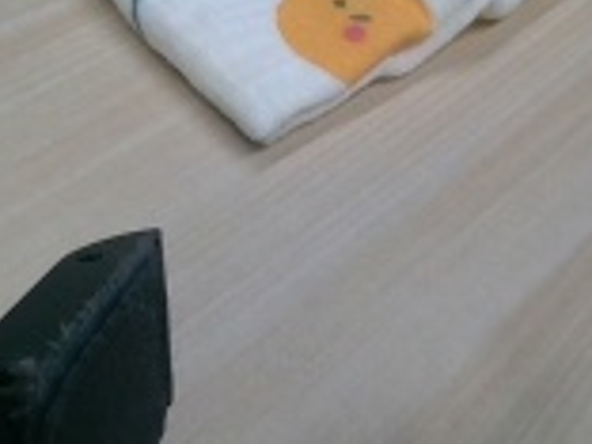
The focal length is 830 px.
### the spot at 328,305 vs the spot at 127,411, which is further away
spot at 328,305

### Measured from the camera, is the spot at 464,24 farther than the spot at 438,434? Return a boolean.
True

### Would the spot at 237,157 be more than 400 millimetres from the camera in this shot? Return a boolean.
False

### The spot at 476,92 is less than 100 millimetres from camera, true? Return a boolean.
False

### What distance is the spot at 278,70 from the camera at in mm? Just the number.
177

